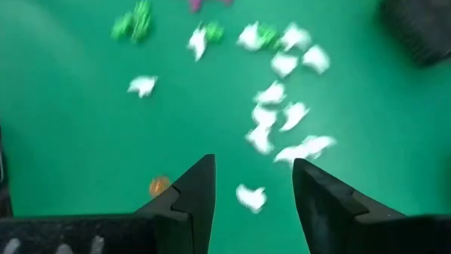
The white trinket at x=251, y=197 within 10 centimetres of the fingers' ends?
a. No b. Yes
a
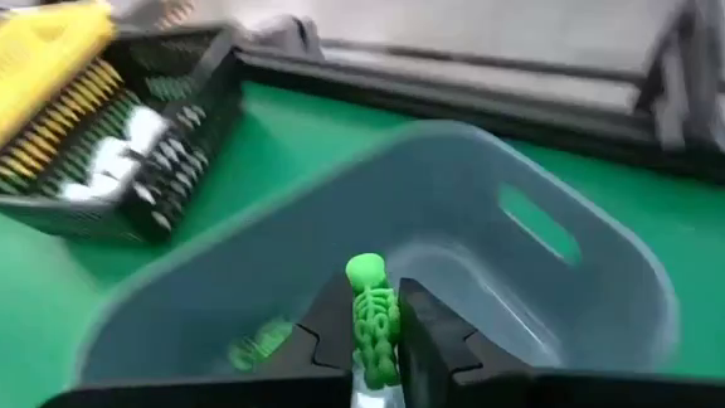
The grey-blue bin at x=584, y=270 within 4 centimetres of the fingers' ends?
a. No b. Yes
a
